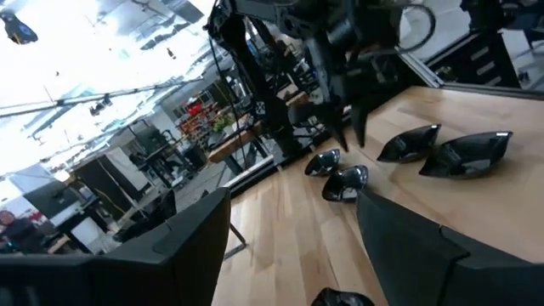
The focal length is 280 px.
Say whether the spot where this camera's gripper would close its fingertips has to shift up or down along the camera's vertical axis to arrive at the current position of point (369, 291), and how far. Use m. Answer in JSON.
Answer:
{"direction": "down", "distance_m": 0.126}

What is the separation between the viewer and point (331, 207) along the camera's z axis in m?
0.471

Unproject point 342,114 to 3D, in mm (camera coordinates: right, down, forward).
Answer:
(116, -70, 469)

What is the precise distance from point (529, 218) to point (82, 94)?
5280 millimetres

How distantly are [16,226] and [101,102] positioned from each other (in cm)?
209.8

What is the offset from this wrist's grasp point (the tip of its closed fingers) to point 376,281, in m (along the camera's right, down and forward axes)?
(0.101, 0.117, 0.186)

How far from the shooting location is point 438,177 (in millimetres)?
349

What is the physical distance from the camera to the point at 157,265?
0.051 m

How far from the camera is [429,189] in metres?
0.364

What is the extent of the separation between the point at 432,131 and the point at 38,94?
5.050 m

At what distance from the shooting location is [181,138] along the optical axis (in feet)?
15.843

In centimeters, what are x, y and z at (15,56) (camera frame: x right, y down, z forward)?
(-316.6, -121.6, 335.3)

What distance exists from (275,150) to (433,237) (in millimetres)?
787

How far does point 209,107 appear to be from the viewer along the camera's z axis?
4897 millimetres

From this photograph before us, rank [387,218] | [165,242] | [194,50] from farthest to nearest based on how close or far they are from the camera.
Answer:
[194,50]
[387,218]
[165,242]

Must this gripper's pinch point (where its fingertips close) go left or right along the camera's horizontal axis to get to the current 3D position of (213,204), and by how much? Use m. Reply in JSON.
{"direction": "left", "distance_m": 0.029}

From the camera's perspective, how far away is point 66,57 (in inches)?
153.66

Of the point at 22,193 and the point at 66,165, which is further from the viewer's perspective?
the point at 66,165

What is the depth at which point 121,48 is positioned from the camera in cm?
433.8

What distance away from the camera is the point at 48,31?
136.36 inches

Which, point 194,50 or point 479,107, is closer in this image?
point 479,107

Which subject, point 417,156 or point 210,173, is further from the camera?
point 210,173

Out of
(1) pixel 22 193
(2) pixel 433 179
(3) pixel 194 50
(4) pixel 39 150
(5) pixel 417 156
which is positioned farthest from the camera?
(3) pixel 194 50

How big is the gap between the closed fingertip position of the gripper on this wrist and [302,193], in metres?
0.476

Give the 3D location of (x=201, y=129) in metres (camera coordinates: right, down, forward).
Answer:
(-1.291, -0.461, 4.886)

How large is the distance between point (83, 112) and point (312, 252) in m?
5.068

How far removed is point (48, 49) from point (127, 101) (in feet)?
3.959
